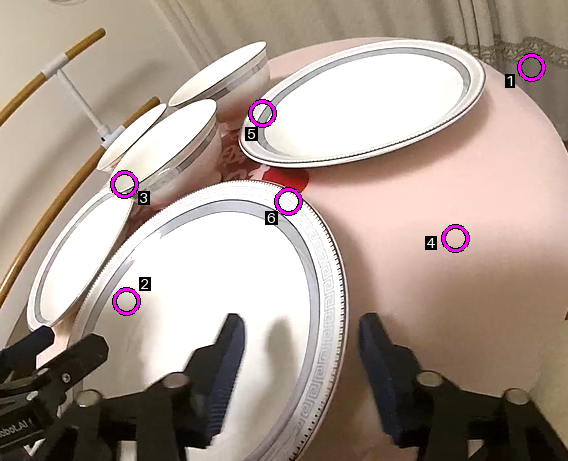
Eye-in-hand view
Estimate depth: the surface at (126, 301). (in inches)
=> 7.6 in
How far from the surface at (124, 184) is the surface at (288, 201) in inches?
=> 6.2 in
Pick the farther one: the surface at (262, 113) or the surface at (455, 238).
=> the surface at (262, 113)
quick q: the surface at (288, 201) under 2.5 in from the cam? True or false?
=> false
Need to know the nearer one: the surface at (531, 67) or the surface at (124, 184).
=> the surface at (124, 184)
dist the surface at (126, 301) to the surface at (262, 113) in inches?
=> 7.1 in
